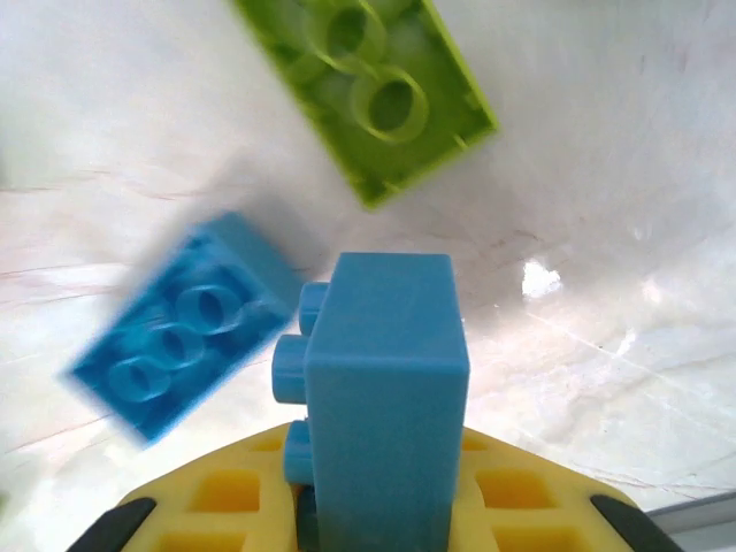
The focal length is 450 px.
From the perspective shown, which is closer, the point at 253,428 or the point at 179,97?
the point at 179,97

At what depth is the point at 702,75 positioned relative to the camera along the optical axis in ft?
0.32

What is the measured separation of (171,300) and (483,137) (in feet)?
0.27

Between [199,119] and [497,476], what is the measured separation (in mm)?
105

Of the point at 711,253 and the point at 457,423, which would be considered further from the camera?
the point at 711,253

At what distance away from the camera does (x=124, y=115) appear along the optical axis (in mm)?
117

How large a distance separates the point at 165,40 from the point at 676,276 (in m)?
0.14

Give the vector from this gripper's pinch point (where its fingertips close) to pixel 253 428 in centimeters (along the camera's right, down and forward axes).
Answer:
(-3.7, 1.5, 5.5)

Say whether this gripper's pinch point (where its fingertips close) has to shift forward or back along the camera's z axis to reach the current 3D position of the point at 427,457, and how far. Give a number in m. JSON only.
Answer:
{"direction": "back", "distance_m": 0.040}

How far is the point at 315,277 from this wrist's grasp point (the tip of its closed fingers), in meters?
0.05

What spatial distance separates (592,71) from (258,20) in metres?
0.07

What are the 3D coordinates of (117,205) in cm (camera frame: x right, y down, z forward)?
(-6.9, -2.0, 12.7)

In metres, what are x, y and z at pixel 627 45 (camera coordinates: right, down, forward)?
(0.057, -0.050, 0.097)

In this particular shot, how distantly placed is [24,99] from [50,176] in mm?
20

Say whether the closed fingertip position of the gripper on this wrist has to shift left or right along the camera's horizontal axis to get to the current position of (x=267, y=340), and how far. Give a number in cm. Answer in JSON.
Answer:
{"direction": "left", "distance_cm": 2.5}

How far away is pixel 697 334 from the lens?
4.59 inches

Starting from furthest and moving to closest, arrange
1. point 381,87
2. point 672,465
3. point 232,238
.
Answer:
point 672,465
point 232,238
point 381,87

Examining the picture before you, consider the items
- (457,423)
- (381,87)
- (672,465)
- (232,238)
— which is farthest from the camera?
(672,465)

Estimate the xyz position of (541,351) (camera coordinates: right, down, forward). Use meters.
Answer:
(0.049, 0.020, 0.124)

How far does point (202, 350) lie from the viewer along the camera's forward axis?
0.12m

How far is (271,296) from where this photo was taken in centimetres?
10.5

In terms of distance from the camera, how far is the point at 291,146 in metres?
0.11

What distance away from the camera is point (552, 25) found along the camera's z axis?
97 millimetres

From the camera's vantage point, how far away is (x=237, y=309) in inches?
4.31

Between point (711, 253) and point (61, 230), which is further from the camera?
point (61, 230)

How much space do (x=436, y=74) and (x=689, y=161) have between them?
65 mm

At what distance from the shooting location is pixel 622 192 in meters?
0.11
